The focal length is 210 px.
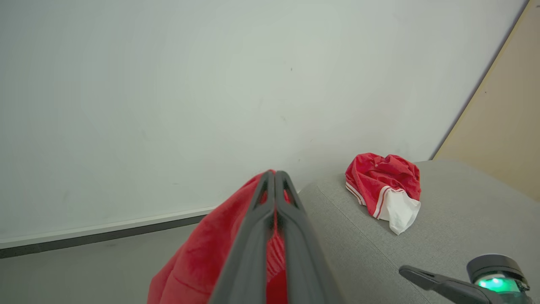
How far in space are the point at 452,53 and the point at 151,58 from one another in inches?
53.88

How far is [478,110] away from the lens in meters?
1.289

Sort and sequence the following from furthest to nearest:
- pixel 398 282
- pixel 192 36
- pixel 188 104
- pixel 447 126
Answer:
1. pixel 447 126
2. pixel 188 104
3. pixel 192 36
4. pixel 398 282

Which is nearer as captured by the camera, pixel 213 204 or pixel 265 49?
pixel 265 49

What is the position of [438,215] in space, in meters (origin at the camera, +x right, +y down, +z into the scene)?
(0.451, 0.146, 0.538)

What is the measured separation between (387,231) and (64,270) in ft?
2.905

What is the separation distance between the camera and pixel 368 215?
523mm

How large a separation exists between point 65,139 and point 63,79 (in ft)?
0.480

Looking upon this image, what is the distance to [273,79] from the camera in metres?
0.648

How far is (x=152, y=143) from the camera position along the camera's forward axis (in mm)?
582

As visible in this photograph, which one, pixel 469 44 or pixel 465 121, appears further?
pixel 465 121

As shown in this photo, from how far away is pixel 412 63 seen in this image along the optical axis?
0.913 meters

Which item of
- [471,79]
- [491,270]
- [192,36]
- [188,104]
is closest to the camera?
[491,270]

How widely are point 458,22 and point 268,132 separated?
106.8cm

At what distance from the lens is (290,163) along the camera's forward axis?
2.889ft

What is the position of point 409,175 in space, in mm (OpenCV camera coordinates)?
(387, 39, 565)

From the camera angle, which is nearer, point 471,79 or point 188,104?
point 188,104

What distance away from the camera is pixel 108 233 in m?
0.653

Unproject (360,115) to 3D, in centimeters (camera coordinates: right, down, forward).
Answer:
(41.3, -21.1, 93.2)

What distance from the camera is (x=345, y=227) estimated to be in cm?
52.0

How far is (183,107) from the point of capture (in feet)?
1.871

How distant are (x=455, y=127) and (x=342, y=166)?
1018 mm

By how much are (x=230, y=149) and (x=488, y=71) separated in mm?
1724
